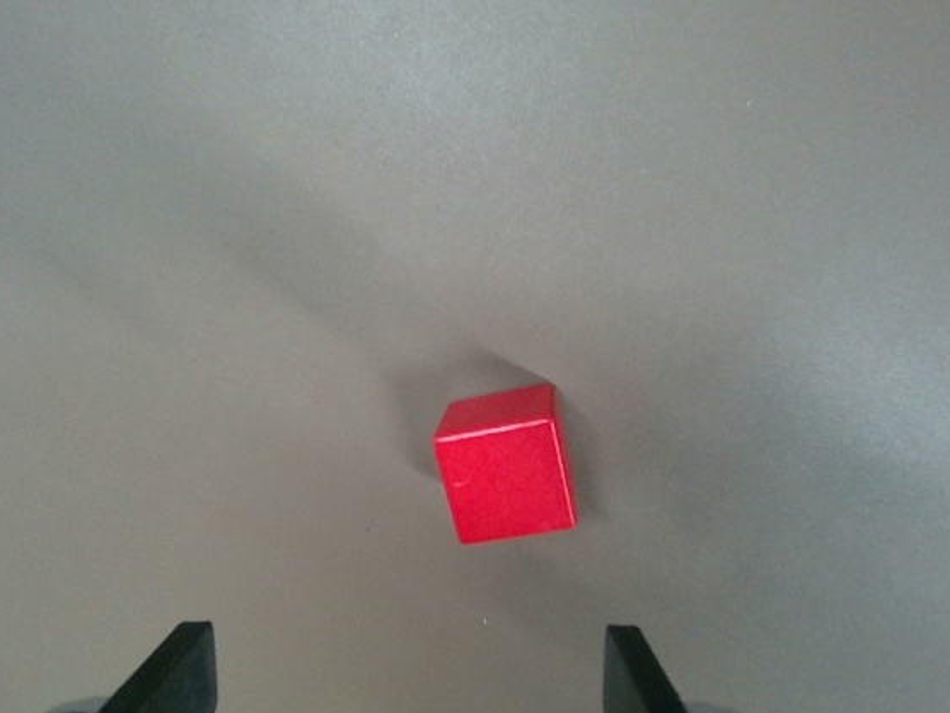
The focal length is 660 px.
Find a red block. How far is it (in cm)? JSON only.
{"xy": [502, 451], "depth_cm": 25.5}
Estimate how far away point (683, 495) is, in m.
0.303
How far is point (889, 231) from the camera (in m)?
0.258
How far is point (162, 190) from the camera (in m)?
0.294
